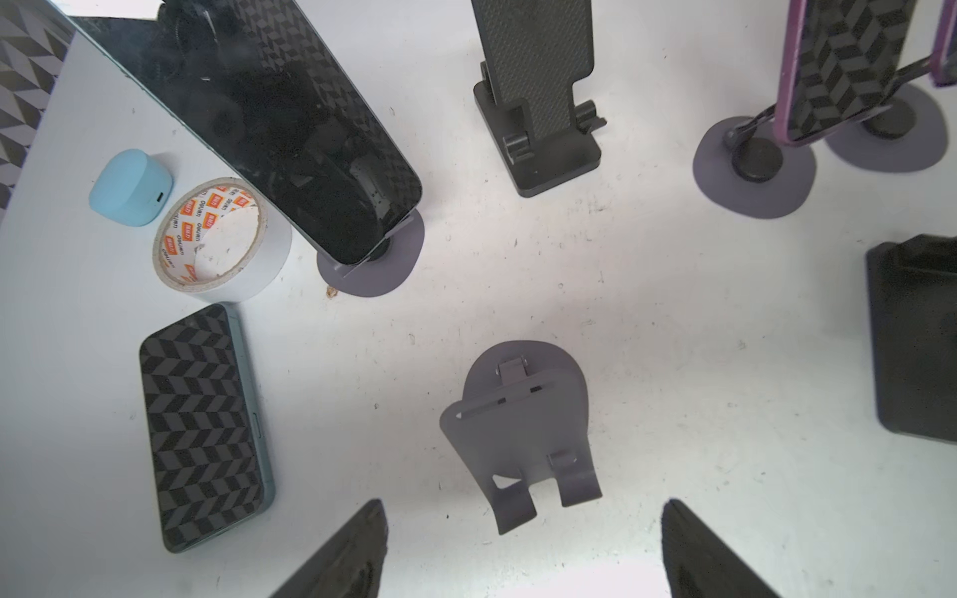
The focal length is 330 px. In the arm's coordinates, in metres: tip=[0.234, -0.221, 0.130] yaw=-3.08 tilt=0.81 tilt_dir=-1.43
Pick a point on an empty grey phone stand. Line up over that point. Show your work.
Empty grey phone stand: pixel (517, 435)
Where the gripper would land: (524, 491)
Offset right in the image ≈ -0.001 m
Offset up in the image ≈ 0.024 m
Image right, in the arm's axes = (cos(yaw), sin(yaw)) = (cos(-3.08), sin(-3.08)) = (-0.998, -0.062)
Image up, in the arm's axes = (-sin(yaw), cos(yaw)) = (0.062, -0.998)
Move = offset right * image right + offset up * image up = -0.001 * (-0.998, -0.062) + 0.024 * (0.062, -0.998) = (0.002, -0.024) m
New position = tip + move = (0.234, -0.221) + (0.002, -0.024) = (0.236, -0.245) m
Distance to move = sqrt(0.002^2 + (-0.024)^2) = 0.024 m
Lined up before the move (within 0.02 m)? 0.024 >= 0.02, so no
